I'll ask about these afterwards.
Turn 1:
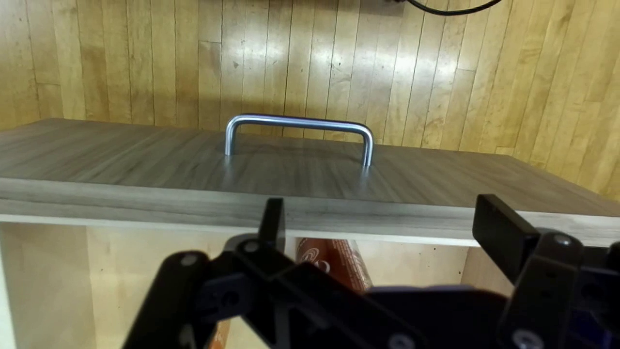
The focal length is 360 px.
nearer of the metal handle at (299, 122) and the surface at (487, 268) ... the metal handle at (299, 122)
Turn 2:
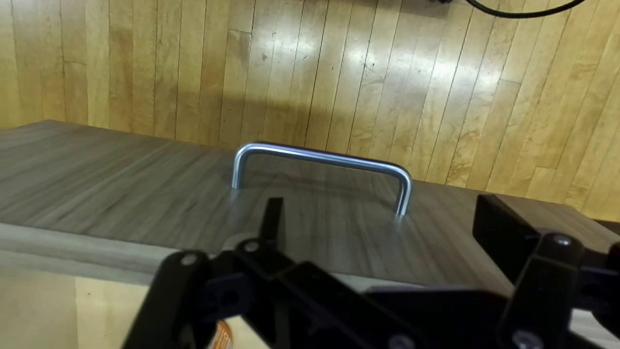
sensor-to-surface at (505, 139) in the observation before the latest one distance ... 109.1 centimeters
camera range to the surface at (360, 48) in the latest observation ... 91.4 centimeters
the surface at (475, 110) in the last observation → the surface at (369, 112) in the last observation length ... 28.8 centimeters
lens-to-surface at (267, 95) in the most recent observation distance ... 94.9 centimeters
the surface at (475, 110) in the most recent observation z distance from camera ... 96.4 centimeters
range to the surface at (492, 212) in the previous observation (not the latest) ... 14.5 centimeters
